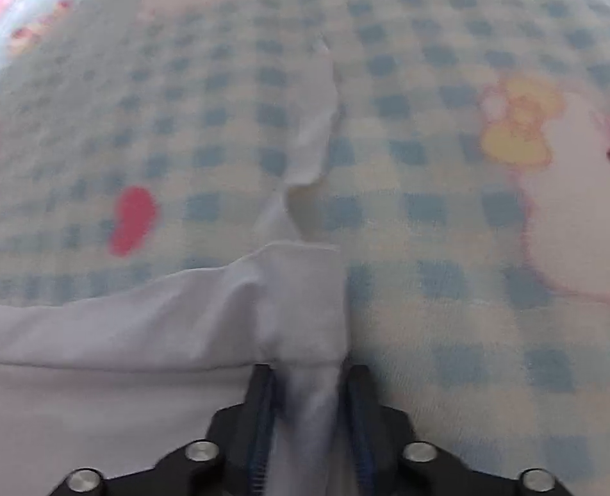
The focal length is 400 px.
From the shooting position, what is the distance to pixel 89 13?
0.324 m

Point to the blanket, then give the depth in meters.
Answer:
[436,52], 0.164 meters

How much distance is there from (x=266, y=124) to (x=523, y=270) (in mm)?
119

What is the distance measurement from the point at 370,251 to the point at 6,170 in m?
0.278

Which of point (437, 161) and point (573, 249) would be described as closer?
point (573, 249)

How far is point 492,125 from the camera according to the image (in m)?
0.138

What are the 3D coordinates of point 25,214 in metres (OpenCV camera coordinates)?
(-0.170, -0.024, 0.196)

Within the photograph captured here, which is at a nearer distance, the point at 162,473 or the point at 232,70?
the point at 162,473

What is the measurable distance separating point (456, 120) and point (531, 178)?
0.124 feet

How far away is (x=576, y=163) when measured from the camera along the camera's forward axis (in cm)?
12.2

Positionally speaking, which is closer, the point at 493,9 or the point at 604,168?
the point at 604,168

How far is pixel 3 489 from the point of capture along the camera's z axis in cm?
11.4

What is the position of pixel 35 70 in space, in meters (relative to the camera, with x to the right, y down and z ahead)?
(-0.275, -0.189, 0.306)

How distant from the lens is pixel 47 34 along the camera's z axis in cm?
34.8

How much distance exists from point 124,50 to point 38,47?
0.213 meters

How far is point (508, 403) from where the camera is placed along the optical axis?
3.76 inches

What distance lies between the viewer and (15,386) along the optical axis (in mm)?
135

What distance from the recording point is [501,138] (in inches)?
5.29
